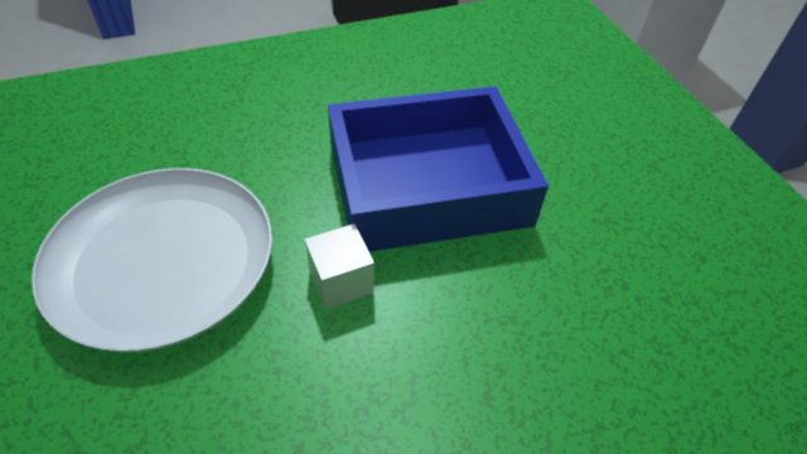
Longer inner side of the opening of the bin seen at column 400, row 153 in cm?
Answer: 10.9 centimetres.
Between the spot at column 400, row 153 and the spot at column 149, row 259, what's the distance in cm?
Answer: 18.5 centimetres.
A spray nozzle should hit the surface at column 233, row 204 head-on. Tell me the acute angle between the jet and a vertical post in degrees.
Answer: 28°.
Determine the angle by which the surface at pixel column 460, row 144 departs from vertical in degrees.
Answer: 90°.
